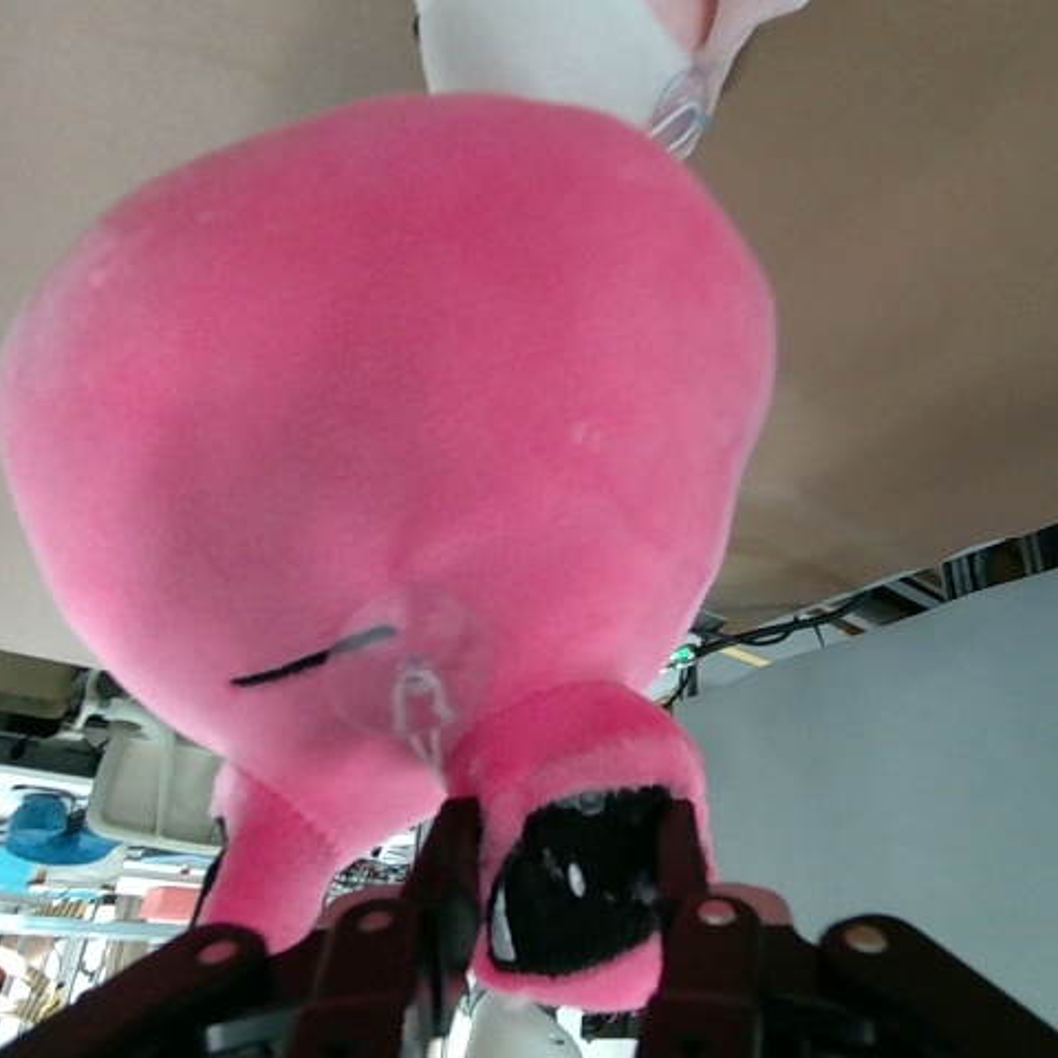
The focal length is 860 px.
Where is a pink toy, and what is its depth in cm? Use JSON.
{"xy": [380, 413], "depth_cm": 14.3}
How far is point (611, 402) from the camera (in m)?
0.153
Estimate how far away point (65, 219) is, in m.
0.508
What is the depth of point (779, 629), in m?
1.019
